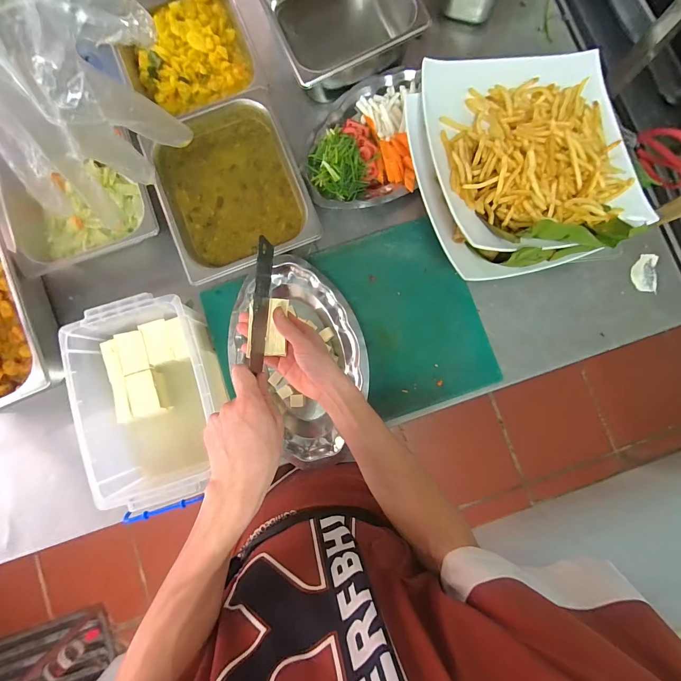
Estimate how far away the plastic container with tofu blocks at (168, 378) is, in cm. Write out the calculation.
Edges: (123, 298), (174, 504)
Real span ≈ 38.8 cm
Span in pixels = √((174 - 123)² + (504 - 298)²) = 212 px
Focal length ≈ 330 px
Distance from the camera = focal length × real span / span in pixels = 330 × 38.8 / 212 = 60.4 cm
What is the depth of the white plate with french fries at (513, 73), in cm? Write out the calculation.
Edges: (423, 60), (657, 219)
Real span ≈ 49.5 cm
Span in pixels = √((657 - 423)² + (219 - 60)²) = 283 px
Distance from the camera = focal length × real span / span in pixels = 330 × 49.5 / 283 = 57.7 cm
